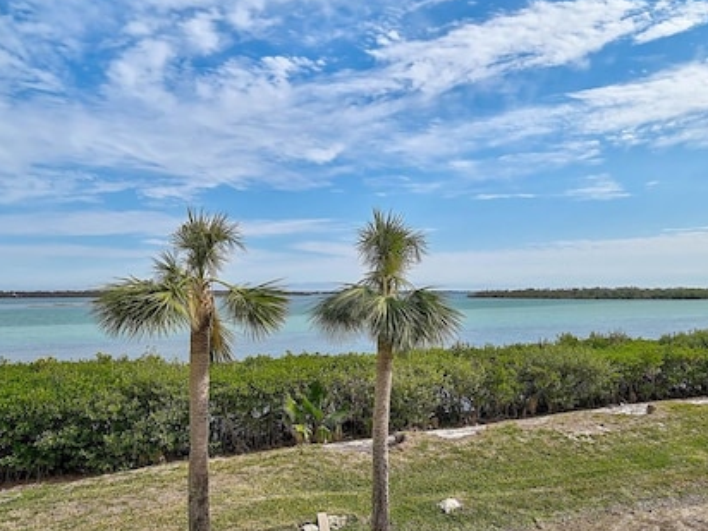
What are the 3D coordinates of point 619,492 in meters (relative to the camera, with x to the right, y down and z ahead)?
(3.46, 2.97, 6.79)

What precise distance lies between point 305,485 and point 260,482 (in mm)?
591

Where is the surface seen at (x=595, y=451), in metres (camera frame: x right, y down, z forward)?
(3.76, 2.90, 8.16)

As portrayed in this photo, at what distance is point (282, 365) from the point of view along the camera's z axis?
9.86 m

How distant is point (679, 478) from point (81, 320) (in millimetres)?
39215

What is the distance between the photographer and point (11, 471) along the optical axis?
308 inches

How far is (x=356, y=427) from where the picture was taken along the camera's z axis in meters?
9.62

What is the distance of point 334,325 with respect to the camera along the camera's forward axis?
429cm

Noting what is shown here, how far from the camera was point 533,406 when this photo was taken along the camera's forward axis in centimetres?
1035

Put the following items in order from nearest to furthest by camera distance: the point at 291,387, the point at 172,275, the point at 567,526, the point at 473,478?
1. the point at 172,275
2. the point at 567,526
3. the point at 473,478
4. the point at 291,387

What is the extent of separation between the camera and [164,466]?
8111mm

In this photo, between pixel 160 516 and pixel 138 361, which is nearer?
pixel 160 516

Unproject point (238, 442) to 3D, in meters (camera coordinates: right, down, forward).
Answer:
(-1.82, 2.86, 9.02)

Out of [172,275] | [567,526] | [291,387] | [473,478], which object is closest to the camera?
[172,275]

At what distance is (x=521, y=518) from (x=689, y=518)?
1976 millimetres

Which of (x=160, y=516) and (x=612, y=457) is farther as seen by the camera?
(x=612, y=457)

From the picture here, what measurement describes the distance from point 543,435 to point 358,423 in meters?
3.15

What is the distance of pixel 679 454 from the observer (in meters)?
7.97

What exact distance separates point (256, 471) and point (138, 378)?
2215 mm

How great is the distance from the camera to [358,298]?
4216mm

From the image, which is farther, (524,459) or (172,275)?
(524,459)

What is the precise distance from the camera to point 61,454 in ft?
25.9

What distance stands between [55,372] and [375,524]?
644cm
